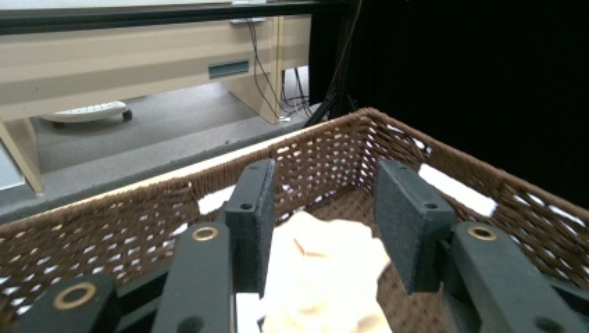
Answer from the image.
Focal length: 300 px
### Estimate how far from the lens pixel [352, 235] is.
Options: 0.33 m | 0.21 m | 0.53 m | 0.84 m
0.33 m

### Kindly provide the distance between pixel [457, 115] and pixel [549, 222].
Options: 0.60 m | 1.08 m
1.08 m

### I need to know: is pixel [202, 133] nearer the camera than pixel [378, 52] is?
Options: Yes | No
No

